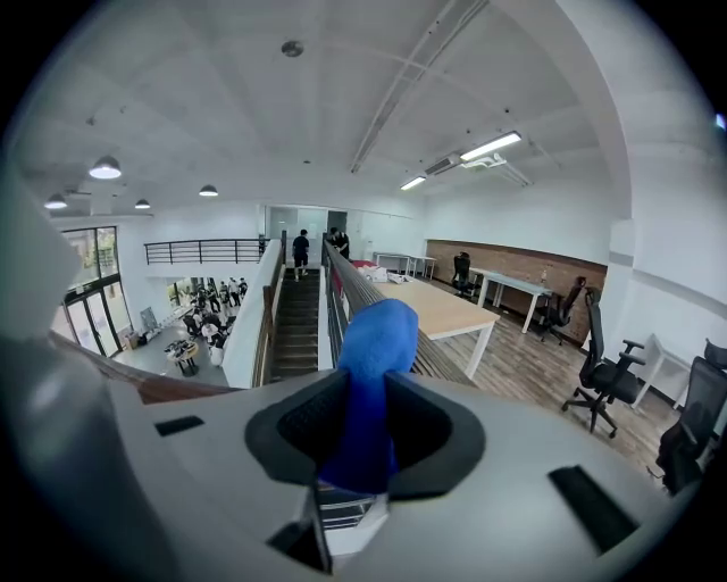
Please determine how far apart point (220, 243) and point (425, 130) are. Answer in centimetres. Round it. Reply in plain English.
The distance of point (220, 243) from point (425, 130) is about 693 cm.

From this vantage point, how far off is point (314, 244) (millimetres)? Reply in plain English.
The range from the camera to point (314, 244) is 7262 mm.

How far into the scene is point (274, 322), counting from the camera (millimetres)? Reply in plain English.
From the lens, point (274, 322) is about 4273 mm away.

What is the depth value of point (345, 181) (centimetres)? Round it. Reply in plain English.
Seen from the camera, point (345, 181) lies at a depth of 526 cm.

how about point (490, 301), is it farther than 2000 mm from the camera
Yes

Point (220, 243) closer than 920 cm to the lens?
Yes

